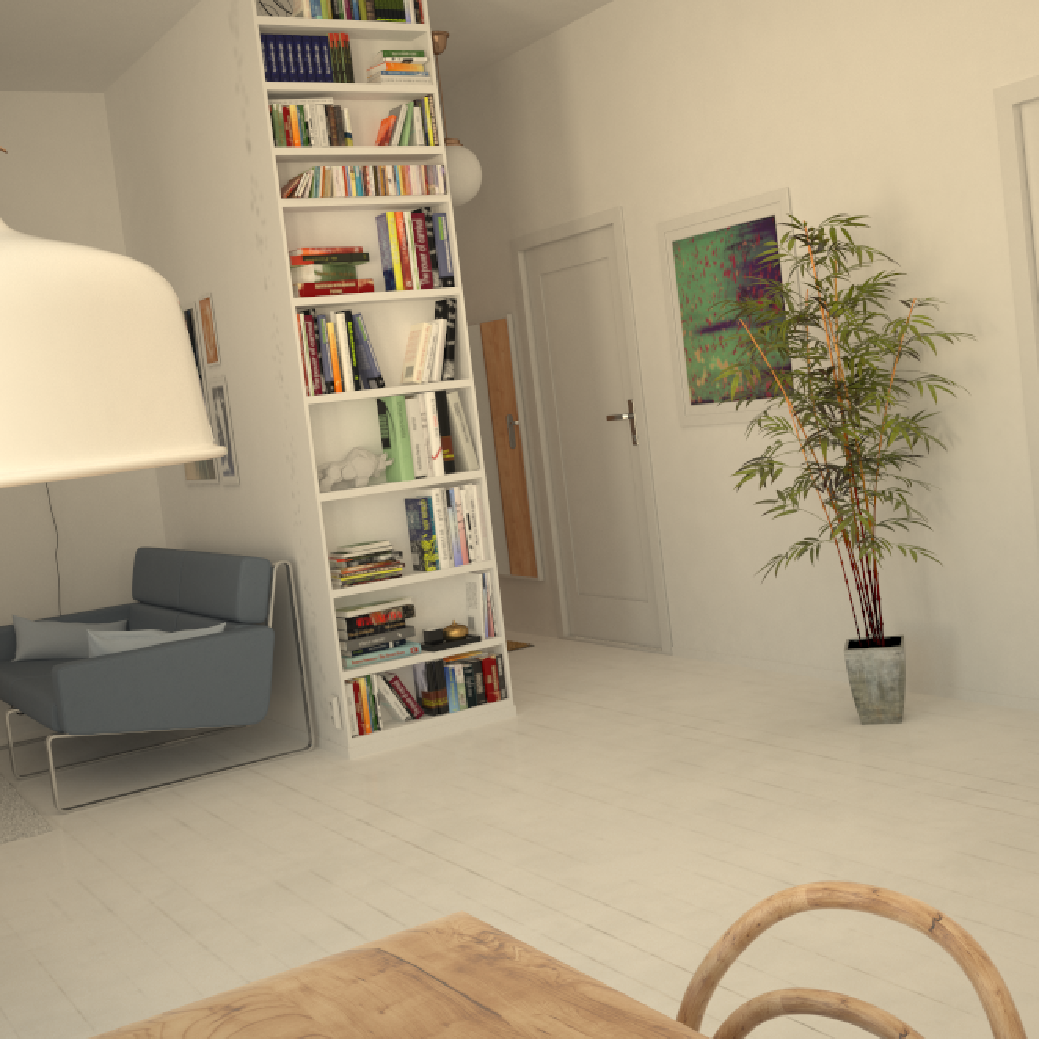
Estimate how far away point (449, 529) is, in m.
5.439
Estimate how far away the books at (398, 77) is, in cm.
536.9
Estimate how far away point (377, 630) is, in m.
5.255
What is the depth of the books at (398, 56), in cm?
536.6
